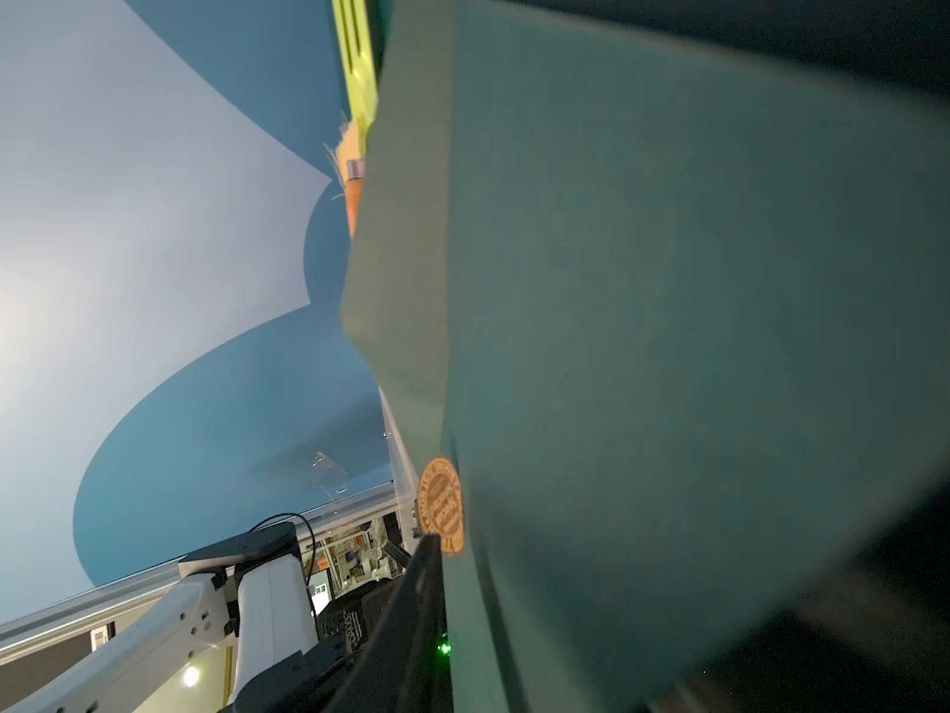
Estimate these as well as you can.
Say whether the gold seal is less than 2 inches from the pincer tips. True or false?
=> True
